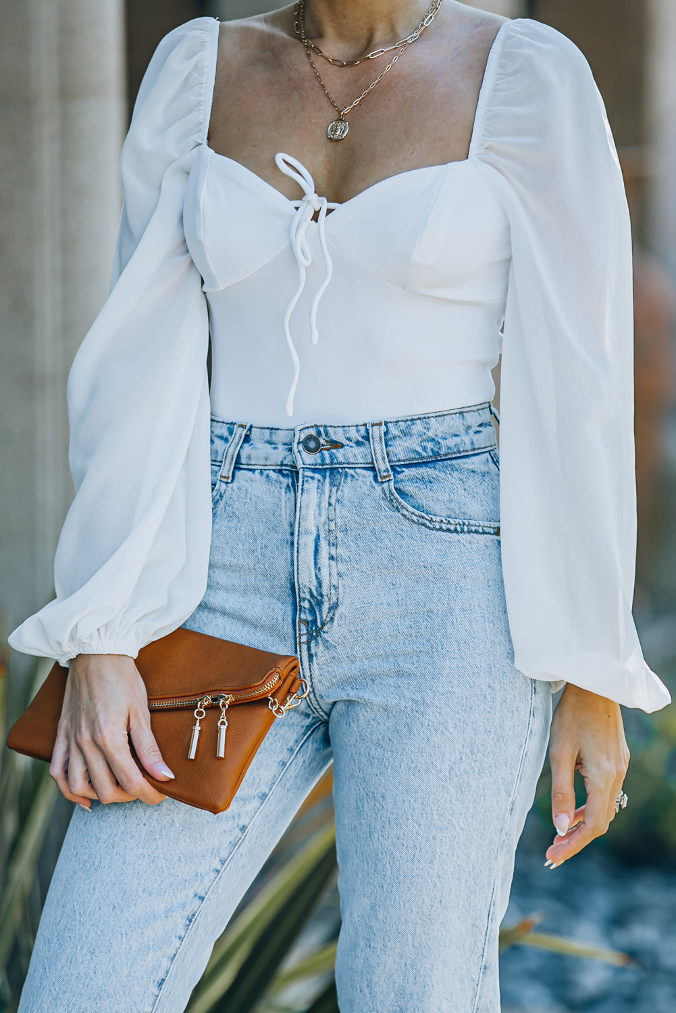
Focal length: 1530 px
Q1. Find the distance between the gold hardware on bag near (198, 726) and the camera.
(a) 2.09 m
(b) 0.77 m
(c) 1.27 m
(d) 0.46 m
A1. (c)

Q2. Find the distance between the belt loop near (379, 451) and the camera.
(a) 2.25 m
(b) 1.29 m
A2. (b)

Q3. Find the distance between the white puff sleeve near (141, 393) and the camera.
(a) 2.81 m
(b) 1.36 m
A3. (b)

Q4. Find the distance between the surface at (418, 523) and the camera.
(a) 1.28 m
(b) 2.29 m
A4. (a)

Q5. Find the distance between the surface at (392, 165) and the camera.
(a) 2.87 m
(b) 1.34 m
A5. (b)

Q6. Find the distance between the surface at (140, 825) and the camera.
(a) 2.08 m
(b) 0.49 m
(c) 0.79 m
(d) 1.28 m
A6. (d)

